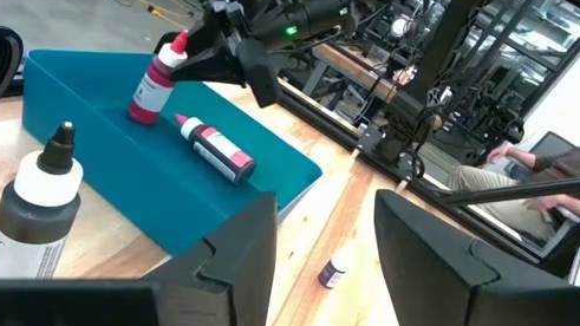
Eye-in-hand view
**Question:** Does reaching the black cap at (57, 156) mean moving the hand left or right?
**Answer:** Left

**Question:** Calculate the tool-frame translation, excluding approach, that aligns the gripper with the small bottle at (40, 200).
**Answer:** 130 millimeters left, then 30 millimeters down

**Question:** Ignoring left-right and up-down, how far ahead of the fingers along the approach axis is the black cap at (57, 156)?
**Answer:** 67 millimeters

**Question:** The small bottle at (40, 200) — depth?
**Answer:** 178 millimeters

